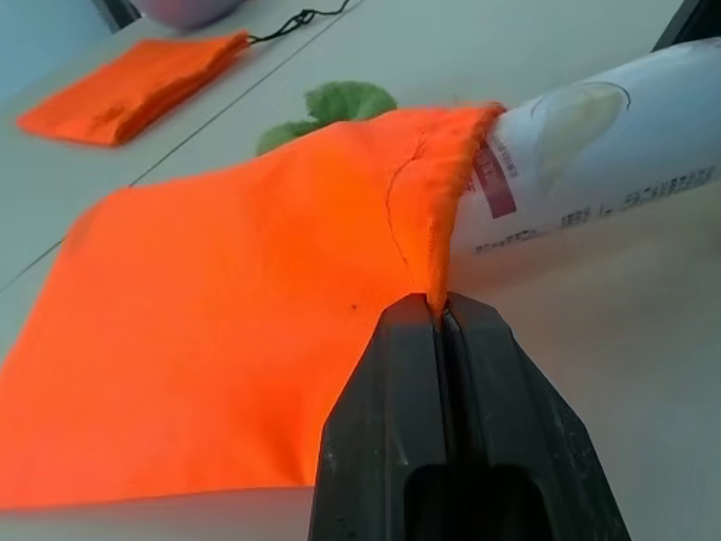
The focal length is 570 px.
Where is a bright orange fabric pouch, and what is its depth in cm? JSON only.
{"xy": [110, 106], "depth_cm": 42.5}
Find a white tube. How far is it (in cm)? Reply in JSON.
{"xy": [684, 117], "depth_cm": 14.0}
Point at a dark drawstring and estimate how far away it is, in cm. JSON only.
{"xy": [306, 14], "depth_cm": 46.5}
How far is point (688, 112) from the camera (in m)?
0.140
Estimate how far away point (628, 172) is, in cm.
14.3
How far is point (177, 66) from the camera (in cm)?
46.6
